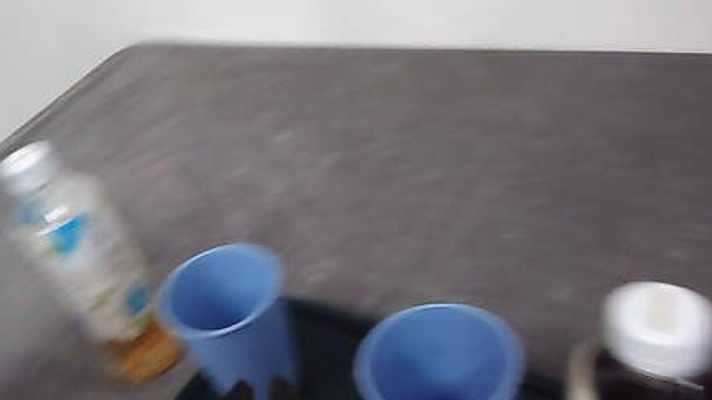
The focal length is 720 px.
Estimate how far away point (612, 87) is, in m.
0.687
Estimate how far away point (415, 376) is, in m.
0.432
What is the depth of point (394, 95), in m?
0.786
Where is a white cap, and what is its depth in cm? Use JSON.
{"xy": [663, 328], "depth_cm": 25.6}
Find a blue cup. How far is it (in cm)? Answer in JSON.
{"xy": [442, 367], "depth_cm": 43.0}
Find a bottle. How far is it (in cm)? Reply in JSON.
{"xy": [69, 228], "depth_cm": 47.3}
